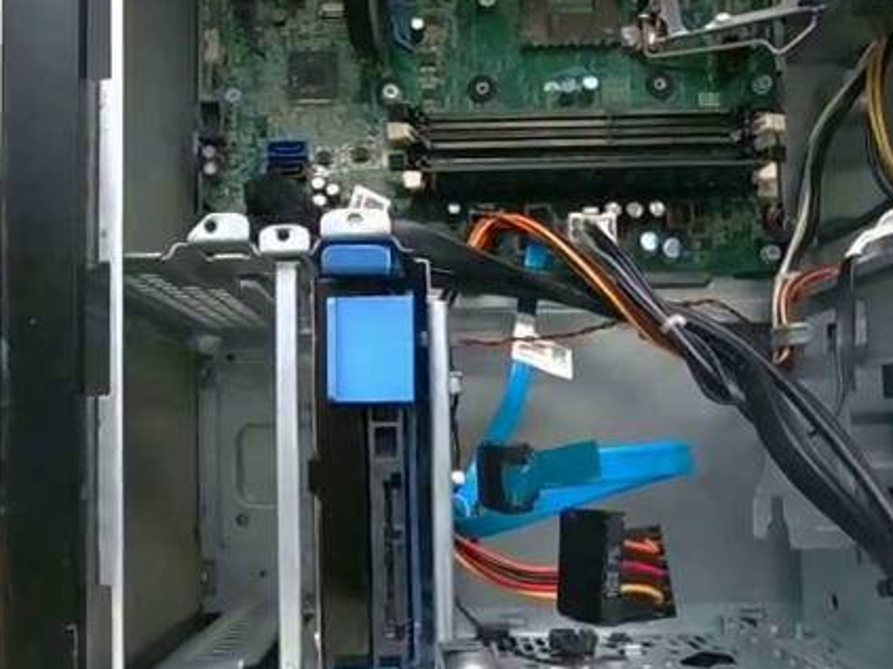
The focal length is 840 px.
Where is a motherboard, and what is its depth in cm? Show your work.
Location: (438, 49)
Opposite edges: (203, 75), (777, 75)
Apparent size = 777 − 203 = 574 px
True size ≈ 24.3 cm
Distance from the camera = focal length × true size ÷ apparent size = 840 × 24.3 ÷ 574 = 35.6 cm
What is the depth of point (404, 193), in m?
0.348
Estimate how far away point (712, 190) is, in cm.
34.4
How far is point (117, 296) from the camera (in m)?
0.198
